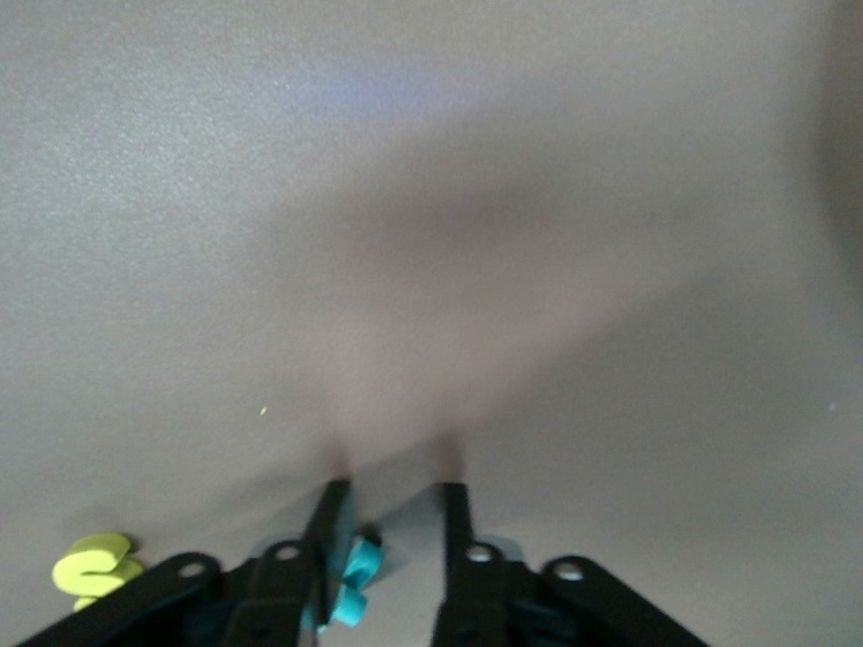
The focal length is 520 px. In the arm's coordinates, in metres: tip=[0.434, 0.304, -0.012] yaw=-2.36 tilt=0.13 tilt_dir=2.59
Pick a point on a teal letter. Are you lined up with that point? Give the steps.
Teal letter: pixel (355, 581)
Spot straight below the gripper: (400, 515)
Gap right in the picture: about -0.014 m
Gap up in the picture: about -0.014 m
Picture right, in the arm's axes = (cos(yaw), sin(yaw)) = (cos(-2.36), sin(-2.36)) = (-0.710, -0.704)
Picture up, in the arm's axes = (-sin(yaw), cos(yaw)) = (0.704, -0.710)
Move = gap right * picture right + gap up * picture up = -0.014 * (-0.710, -0.704) + (-0.014) * (0.704, -0.710) = (0.000, 0.020) m
New position = tip + move = (0.434, 0.304) + (0.000, 0.020) = (0.434, 0.324) m
Length of the move = sqrt(0.000^2 + 0.020^2) = 0.02000 m
Lined up (within 0.02 m)? 0.02000 >= 0.02, so no
